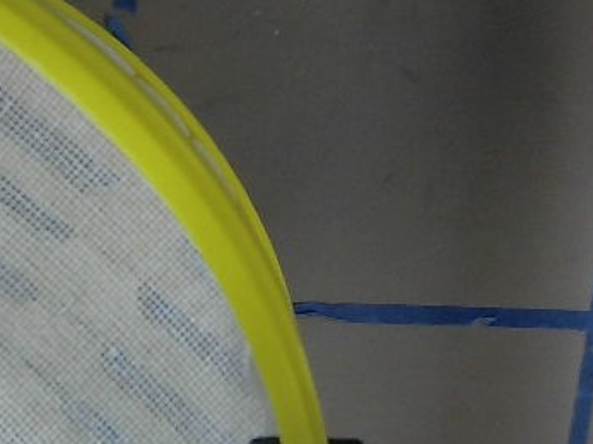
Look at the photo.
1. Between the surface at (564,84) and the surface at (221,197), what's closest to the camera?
The surface at (221,197) is in front.
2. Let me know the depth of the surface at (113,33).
Somewhere near 339 mm.
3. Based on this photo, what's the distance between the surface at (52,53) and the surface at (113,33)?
Roughly 239 mm in a straight line.
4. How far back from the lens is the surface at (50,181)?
Around 143 mm.
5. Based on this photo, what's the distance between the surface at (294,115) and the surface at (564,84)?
That's roughly 127 mm.
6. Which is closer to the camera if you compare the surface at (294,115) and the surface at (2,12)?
It's the surface at (2,12).
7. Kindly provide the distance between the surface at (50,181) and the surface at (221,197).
That's roughly 41 mm.
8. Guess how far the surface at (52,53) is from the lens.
Looks like 112 mm.
